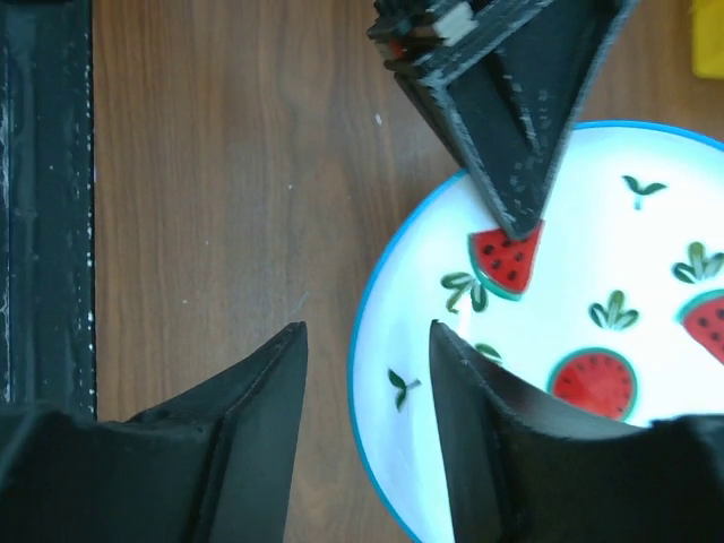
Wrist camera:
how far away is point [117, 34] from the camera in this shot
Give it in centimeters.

From the lens, point [117, 34] is about 35.4 cm away.

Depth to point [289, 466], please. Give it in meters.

Point [289, 466] sits 0.118 m from the camera.

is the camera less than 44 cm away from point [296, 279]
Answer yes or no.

yes

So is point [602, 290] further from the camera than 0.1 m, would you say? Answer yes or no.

yes

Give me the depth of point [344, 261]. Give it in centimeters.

The estimated depth of point [344, 261] from the camera is 34.8 cm.

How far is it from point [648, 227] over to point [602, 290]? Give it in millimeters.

Measured in 3D, the distance from point [648, 227] to point [602, 290] is 31 mm.

